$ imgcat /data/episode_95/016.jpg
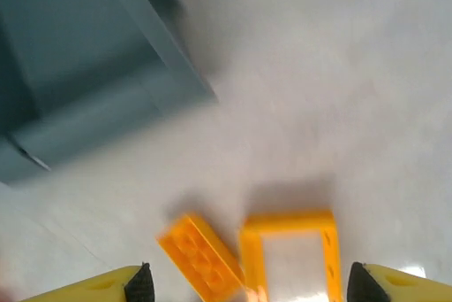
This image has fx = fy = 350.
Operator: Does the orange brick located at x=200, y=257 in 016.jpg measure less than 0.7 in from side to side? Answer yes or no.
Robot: no
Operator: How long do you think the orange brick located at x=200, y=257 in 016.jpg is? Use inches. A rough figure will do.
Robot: 3
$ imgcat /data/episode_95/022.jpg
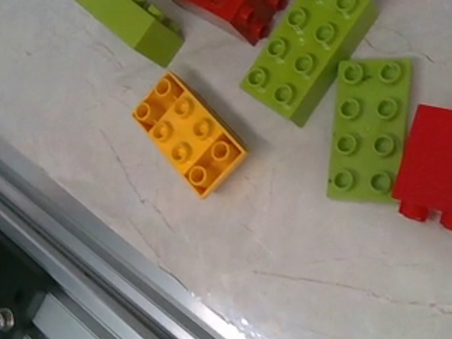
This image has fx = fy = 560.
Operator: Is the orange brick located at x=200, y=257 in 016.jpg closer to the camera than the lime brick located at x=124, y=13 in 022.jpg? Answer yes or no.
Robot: yes
